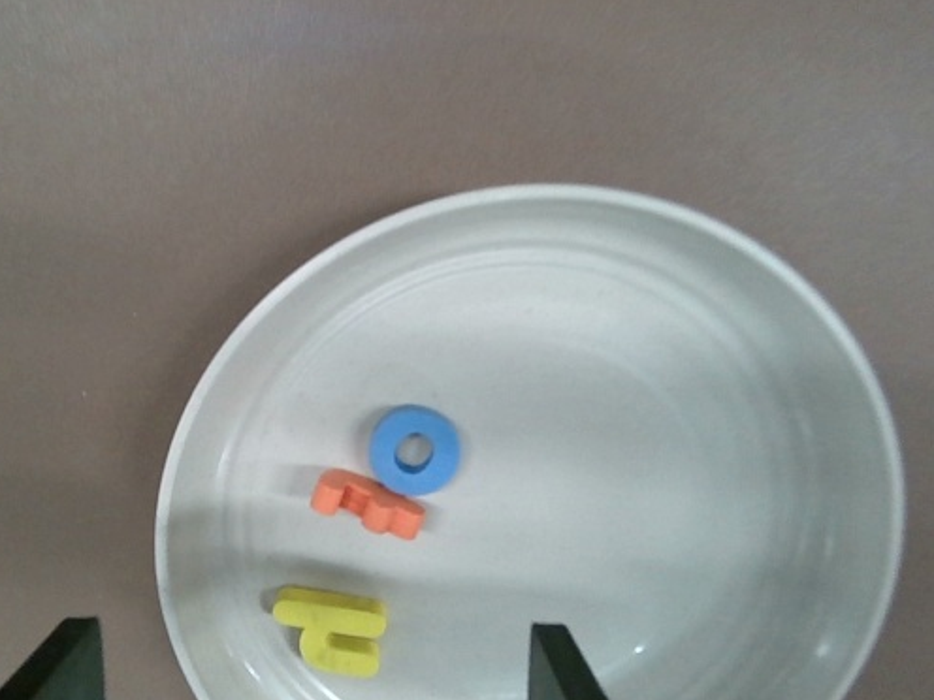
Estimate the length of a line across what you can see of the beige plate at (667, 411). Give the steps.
True span ≈ 19.4 cm
Edge pixels: (157, 570), (894, 430)
Span in the image = √((894 − 157)² + (570 − 430)²) = 750 px
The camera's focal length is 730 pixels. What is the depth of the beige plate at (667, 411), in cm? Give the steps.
Distance from the camera = focal length × true span / span in the image = 730 × 19.4 / 750 = 18.9 cm
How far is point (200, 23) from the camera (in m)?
0.187
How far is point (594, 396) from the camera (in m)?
0.204
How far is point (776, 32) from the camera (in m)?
0.186
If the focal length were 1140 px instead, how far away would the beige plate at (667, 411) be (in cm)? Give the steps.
Distance from the camera = focal length × true span / span in the image = 1140 × 19.4 / 750 = 29.5 cm
